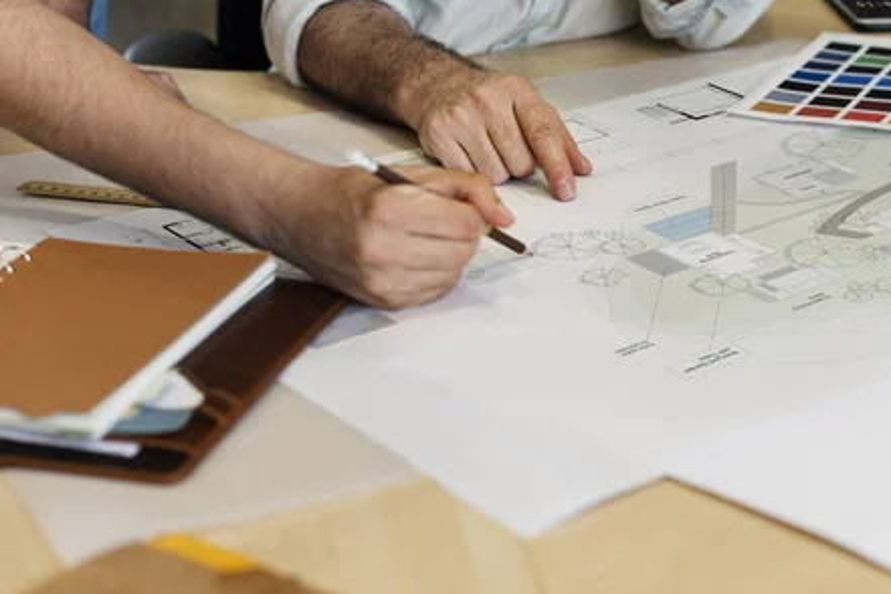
| camera-to-large white blueprint paper @ (714, 293) distance | 146 cm |
| viewer distance to the ruler @ (83, 192) | 159 cm |
| est. distance the large white blueprint paper @ (714, 293) to the pencil in hand @ (399, 178) | 22 cm |
| camera depth of the pencil in hand @ (399, 178) | 144 cm |
